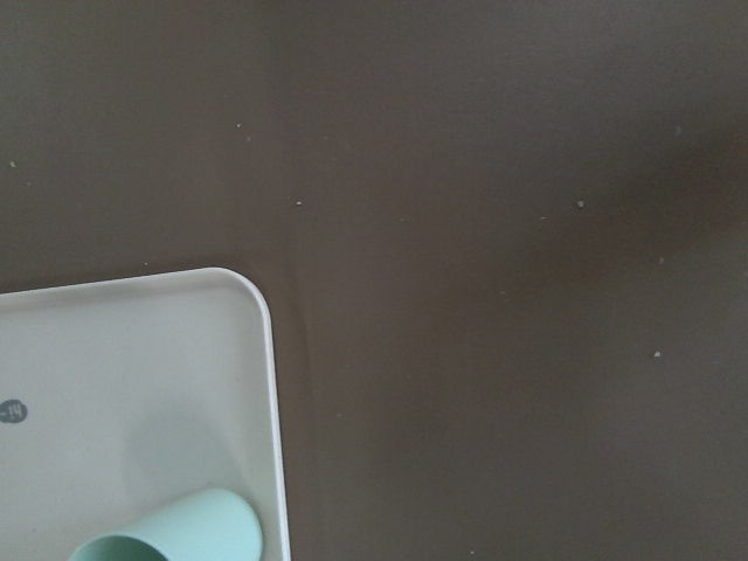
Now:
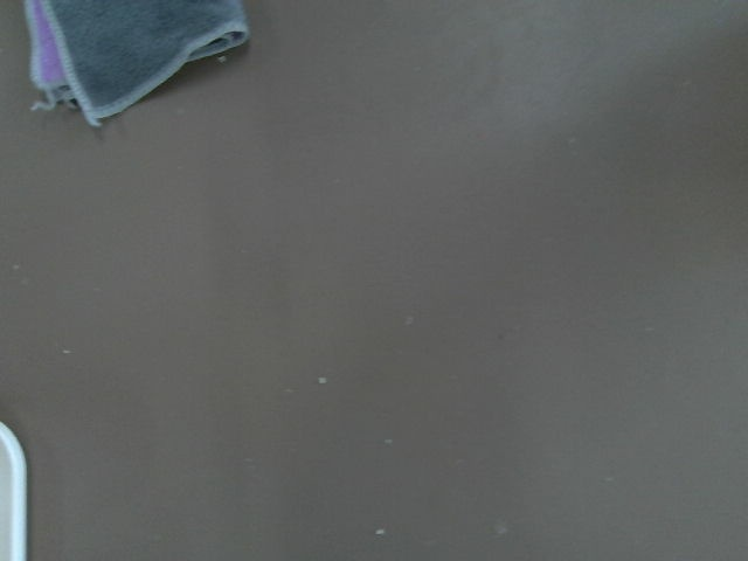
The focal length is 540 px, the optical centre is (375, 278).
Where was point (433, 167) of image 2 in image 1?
out of view
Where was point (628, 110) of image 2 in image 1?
out of view
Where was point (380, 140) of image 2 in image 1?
out of view
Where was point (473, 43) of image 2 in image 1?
out of view
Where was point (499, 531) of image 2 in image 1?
out of view
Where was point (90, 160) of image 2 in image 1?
out of view
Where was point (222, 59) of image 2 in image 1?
out of view
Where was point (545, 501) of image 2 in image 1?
out of view
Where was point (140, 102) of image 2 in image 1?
out of view
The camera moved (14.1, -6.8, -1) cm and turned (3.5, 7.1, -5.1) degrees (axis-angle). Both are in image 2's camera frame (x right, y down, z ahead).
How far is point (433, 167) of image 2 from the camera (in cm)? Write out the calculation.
Match in image 1: out of view, so can't triangulate
Estimated depth ≈ 28.3 cm
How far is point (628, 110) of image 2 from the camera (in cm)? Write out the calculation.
Match in image 1: out of view, so can't triangulate
Estimated depth ≈ 27.1 cm
